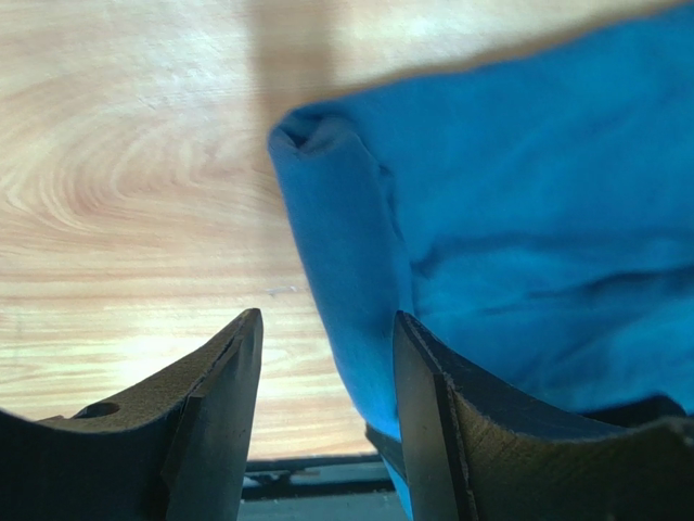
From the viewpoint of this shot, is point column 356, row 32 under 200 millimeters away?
yes
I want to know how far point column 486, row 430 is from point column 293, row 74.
127 millimeters
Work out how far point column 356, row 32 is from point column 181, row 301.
125 millimeters
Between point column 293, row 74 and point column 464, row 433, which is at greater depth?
point column 293, row 74
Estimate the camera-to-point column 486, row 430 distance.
63 millimeters
